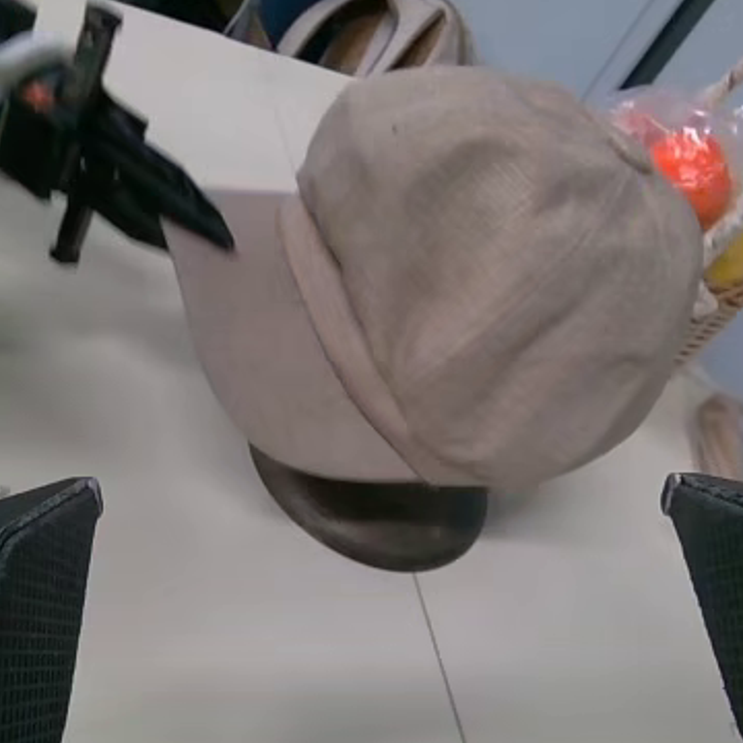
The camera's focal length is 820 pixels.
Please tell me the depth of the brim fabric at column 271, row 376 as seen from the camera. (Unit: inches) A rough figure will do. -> Around 15 inches.
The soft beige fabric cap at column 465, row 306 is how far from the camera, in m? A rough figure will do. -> Around 0.34 meters.
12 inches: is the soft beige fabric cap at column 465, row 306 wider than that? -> No.
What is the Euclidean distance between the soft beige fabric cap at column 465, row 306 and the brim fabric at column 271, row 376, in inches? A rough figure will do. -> Around 4 inches.
